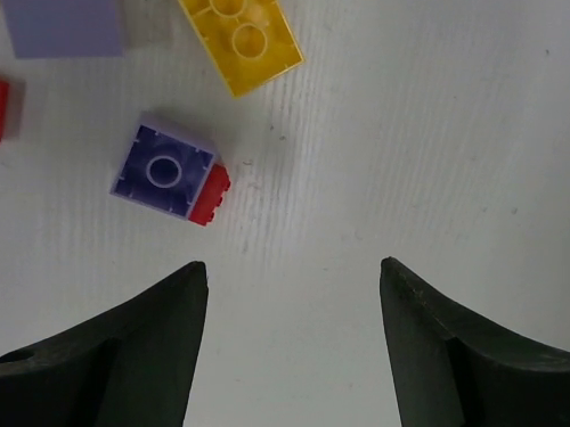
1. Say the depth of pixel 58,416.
6.4 centimetres from the camera.
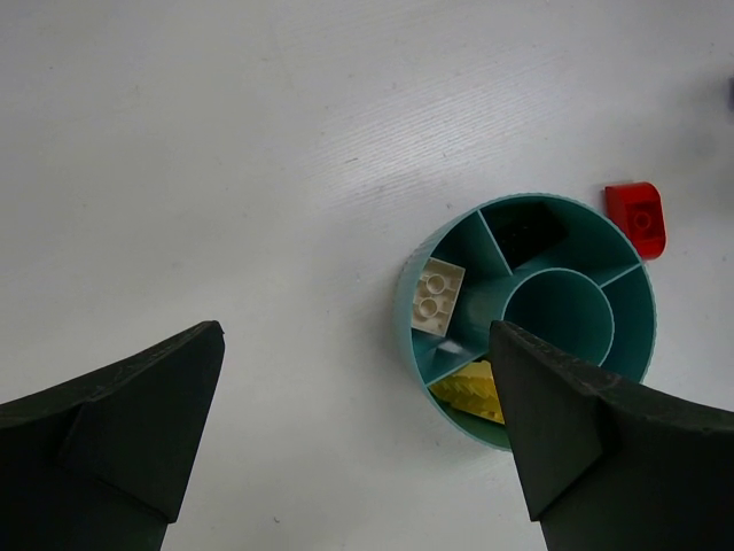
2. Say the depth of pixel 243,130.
33.0 centimetres from the camera.
